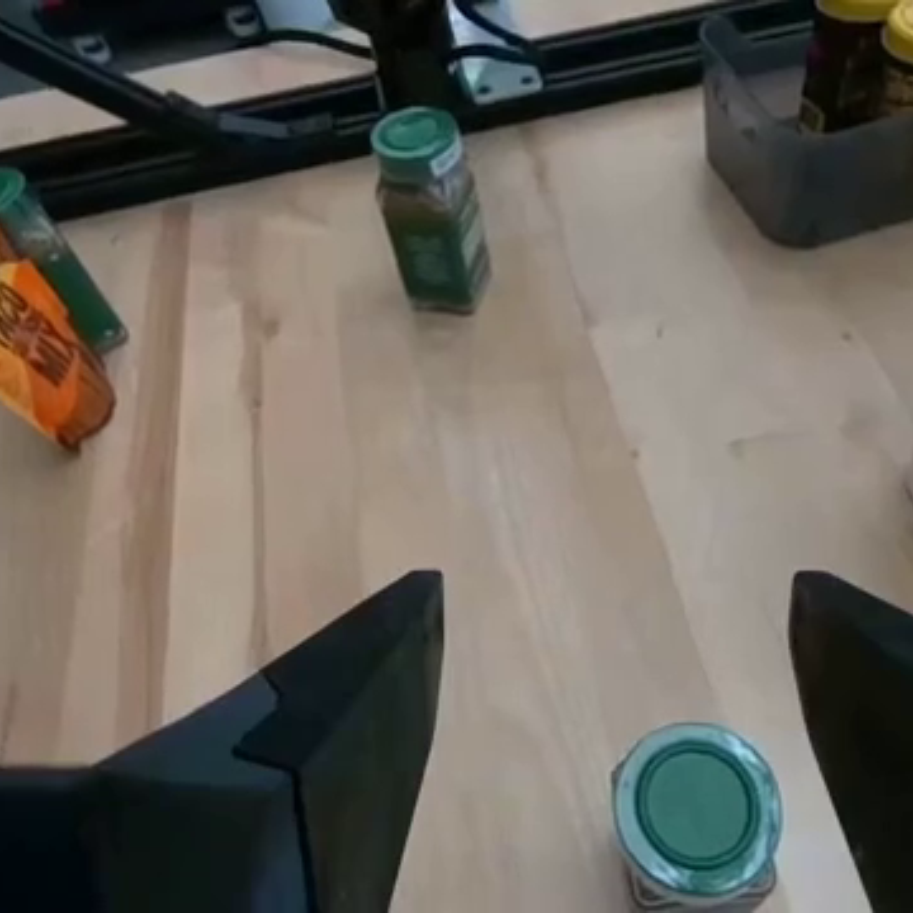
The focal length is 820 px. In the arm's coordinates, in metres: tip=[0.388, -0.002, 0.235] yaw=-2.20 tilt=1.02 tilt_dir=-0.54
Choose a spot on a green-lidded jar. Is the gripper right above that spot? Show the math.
Green-lidded jar: pixel (696, 812)
Where the gripper would land: (657, 837)
Offset right in the image ≈ 0.010 m
Offset up in the image ≈ 0.006 m
Image right, in the arm's axes = (cos(yaw), sin(yaw)) = (cos(-2.20), sin(-2.20)) = (-0.589, -0.808)
Image up, in the arm's axes = (-sin(yaw), cos(yaw)) = (0.808, -0.589)
Move = offset right × image right + offset up × image up = 0.010 × (-0.589, -0.808) + 0.006 × (0.808, -0.589) = (-0.001, -0.012) m
Goal = tip + move = (0.388, -0.002) + (-0.001, -0.012) = (0.387, -0.014) m
Length of the move = √((-0.001)² + (-0.012)²) = 0.012 m
Lined up (within 0.02 m)? 0.012 < 0.02, so yes
